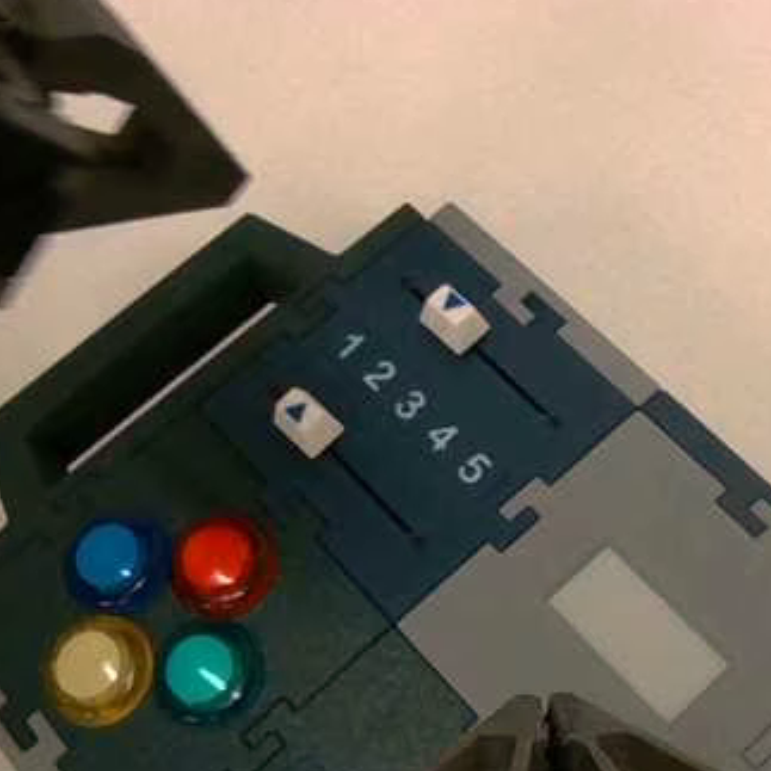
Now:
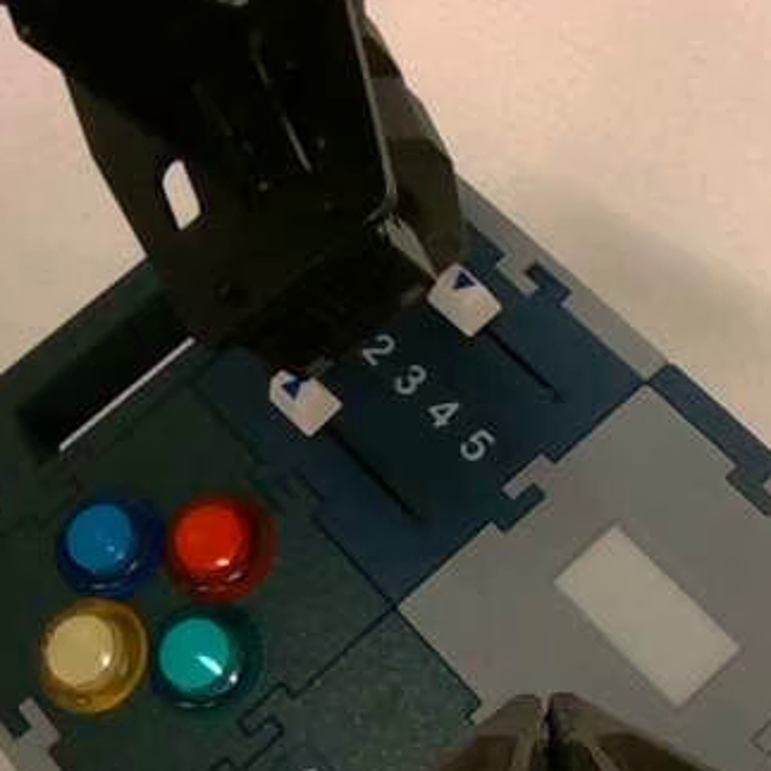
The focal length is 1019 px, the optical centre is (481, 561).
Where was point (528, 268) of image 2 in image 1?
[525, 297]
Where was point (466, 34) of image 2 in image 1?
[465, 65]
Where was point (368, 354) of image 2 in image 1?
[370, 379]
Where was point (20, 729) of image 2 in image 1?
[28, 742]
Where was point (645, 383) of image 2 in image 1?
[638, 408]
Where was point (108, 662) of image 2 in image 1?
[115, 677]
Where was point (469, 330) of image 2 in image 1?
[457, 348]
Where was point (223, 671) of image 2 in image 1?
[226, 687]
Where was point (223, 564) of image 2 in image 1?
[226, 582]
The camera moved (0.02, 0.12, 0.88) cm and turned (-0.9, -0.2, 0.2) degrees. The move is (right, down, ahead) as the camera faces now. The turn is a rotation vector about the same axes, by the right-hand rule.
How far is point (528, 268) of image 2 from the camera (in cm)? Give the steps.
Match in image 1: (525, 297)
Lens distortion: small
Corrected for the turn = (525, 297) rotated by (0.9, 0.2, -0.2) degrees = (528, 280)
Disparity in y = 280 - 268 = 12 px
Pixels from centre = 280 - 561 = -281 px
Depth = (focal length * move down - pixels from centre * move ahead) / disparity = (1019 * 0.12 - (-281) * 0.88) / 12 = (122.28 - (-247.28)) / 12 = 369.56 / 12 = 30.8 cm
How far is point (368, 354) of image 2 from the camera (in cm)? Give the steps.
Match in image 1: (370, 379)
Lens distortion: small
Corrected for the turn = (370, 379) rotated by (0.9, 0.2, -0.2) degrees = (373, 363)
Disparity in y = 363 - 354 = 9 px, too small to triangulate
Depth ~ 31.2 cm
